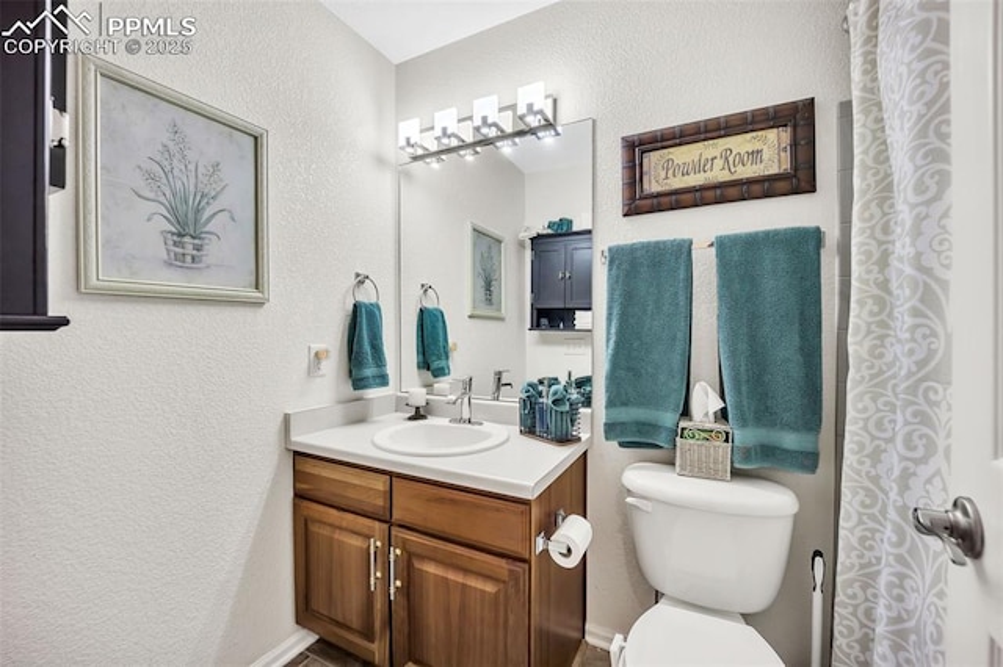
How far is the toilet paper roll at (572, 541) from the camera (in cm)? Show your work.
Endpoints: (586, 518), (555, 563)
Physical size ≈ 14.9 cm
Size in pixels = sqrt((586 - 555)^2 + (563 - 518)^2) = 55 px
Focal length ≈ 410 px
Distance from the camera = focal length * physical size / size in pixels = 410 * 14.9 / 55 = 111.1 cm
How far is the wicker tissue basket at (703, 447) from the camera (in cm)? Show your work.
Endpoints: (703, 421), (703, 479)
Physical size ≈ 17.9 cm
Size in pixels = 479 - 421 = 58 px
Distance from the camera = focal length * physical size / size in pixels = 410 * 17.9 / 58 = 126.5 cm
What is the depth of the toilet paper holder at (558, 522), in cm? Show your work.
Endpoints: (562, 509), (562, 551)
Physical size ≈ 11.7 cm
Size in pixels = 551 - 509 = 42 px
Distance from the camera = focal length * physical size / size in pixels = 410 * 11.7 / 42 = 114.2 cm
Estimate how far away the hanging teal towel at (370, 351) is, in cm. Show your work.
Endpoints: (361, 300), (370, 390)
Physical size ≈ 38.5 cm
Size in pixels = sqrt((370 - 361)^2 + (390 - 300)^2) = 90 px
Distance from the camera = focal length * physical size / size in pixels = 410 * 38.5 / 90 = 175.4 cm
